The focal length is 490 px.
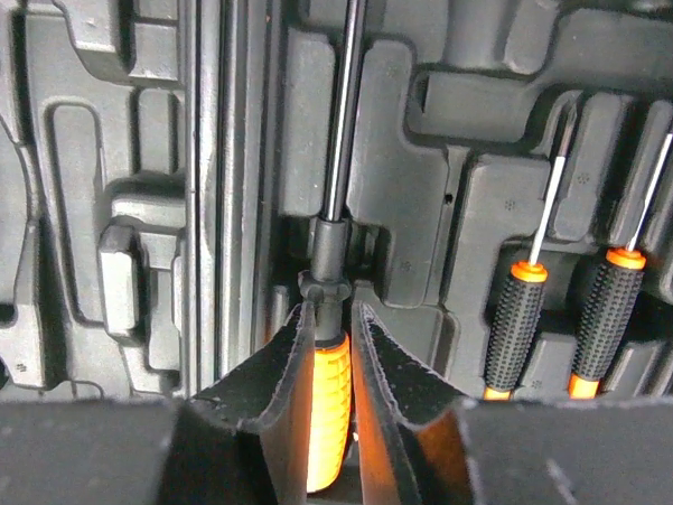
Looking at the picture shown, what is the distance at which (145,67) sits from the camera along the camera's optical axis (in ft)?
0.443

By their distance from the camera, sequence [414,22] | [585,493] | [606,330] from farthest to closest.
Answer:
1. [606,330]
2. [414,22]
3. [585,493]

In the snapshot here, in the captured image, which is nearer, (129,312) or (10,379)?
(129,312)

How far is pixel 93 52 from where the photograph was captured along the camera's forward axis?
0.426 ft

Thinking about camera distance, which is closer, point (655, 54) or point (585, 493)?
point (585, 493)

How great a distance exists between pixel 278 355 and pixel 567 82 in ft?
0.386

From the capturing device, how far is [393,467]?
0.161ft

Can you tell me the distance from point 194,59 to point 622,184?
126mm

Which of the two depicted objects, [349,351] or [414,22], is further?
[349,351]

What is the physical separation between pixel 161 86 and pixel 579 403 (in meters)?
0.147

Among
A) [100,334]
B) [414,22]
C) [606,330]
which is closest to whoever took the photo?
[414,22]

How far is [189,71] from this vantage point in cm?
12.6

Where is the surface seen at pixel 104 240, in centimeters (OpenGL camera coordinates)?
(-7.2, 0.4, -14.9)

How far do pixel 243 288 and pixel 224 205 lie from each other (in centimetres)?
2.6

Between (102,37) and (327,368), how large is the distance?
11.7 cm

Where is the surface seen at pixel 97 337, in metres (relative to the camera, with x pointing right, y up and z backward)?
(-0.090, -0.032, -0.181)

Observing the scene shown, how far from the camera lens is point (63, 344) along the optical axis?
17.9 centimetres

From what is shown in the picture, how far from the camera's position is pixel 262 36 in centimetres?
12.4

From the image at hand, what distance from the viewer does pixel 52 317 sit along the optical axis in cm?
17.1

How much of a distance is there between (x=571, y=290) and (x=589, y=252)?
0.017 m

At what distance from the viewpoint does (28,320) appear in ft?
0.543

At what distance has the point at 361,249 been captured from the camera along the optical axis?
0.531 ft

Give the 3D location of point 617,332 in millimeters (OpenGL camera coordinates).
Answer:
(91, -26, -155)
